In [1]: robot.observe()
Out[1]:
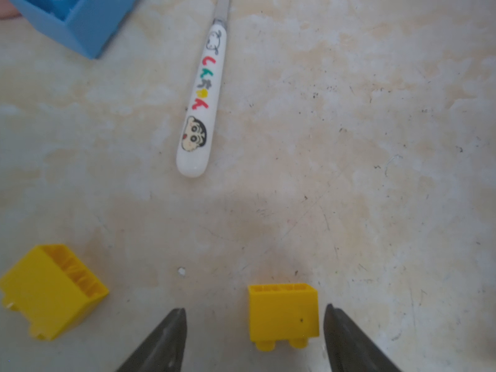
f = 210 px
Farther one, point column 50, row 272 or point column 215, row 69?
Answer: Point column 215, row 69
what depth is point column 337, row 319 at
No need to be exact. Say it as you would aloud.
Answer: Seventy-seven millimetres
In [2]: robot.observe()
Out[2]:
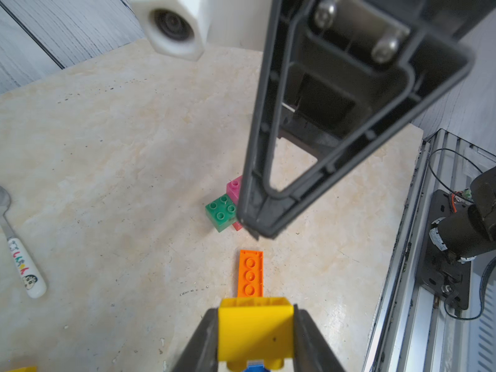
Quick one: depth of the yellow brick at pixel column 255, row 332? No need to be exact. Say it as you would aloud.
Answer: Seventy-eight millimetres
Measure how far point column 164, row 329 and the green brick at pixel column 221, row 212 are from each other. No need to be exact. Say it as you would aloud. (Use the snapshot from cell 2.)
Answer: One hundred thirty-six millimetres
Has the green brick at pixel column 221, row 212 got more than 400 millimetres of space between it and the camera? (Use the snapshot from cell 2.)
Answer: No
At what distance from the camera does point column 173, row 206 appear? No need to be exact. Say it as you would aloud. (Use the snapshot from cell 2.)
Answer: Three hundred nine millimetres
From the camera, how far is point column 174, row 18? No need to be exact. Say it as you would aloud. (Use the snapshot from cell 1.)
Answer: One hundred sixty-one millimetres
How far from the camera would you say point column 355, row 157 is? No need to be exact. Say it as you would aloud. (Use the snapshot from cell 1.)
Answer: One hundred forty-one millimetres
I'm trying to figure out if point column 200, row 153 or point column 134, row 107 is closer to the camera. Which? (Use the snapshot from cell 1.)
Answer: Point column 200, row 153
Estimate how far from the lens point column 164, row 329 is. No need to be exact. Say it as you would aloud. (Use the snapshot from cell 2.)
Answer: Two hundred twenty-seven millimetres
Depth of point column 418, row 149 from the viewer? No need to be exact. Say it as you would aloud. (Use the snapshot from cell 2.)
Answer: Four hundred seventy-five millimetres
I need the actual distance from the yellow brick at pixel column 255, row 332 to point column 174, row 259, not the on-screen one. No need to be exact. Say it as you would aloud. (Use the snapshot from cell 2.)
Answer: Two hundred nineteen millimetres
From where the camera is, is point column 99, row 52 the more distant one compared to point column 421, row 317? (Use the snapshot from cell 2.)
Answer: Yes
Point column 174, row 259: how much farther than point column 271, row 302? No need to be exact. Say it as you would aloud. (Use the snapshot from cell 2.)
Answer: One hundred eighty-five millimetres
